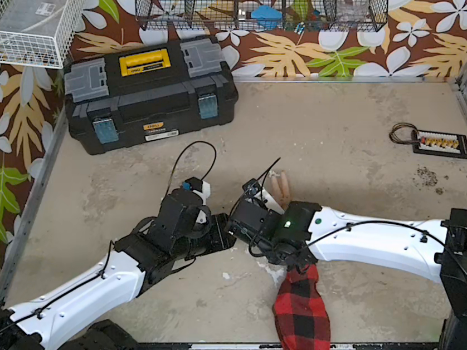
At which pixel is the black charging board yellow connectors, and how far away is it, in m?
(431, 142), 1.065 m
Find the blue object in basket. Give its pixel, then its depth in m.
(268, 18), 0.954 m
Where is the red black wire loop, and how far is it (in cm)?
(414, 139), 108.3 cm
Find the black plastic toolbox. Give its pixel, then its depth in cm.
(150, 93), 97.0 cm
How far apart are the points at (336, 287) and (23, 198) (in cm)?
77.8
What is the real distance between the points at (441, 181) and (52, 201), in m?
0.964
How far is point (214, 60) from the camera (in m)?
1.024
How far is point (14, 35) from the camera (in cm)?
76.9
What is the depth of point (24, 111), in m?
1.003
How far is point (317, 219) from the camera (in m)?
0.582
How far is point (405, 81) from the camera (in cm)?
125.8
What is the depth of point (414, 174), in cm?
103.0
